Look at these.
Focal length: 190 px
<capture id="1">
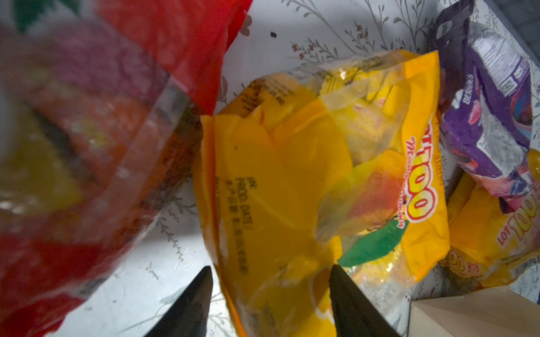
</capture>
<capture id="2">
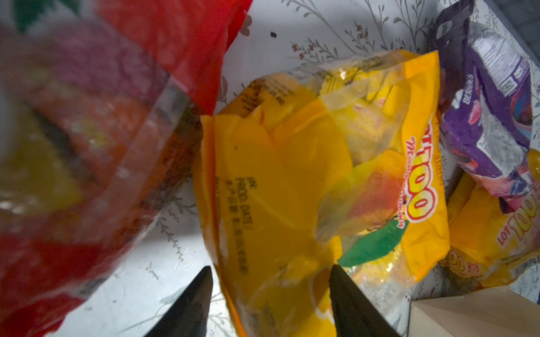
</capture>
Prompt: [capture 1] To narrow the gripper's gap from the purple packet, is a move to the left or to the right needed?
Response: Right.

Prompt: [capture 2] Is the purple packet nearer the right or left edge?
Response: Right.

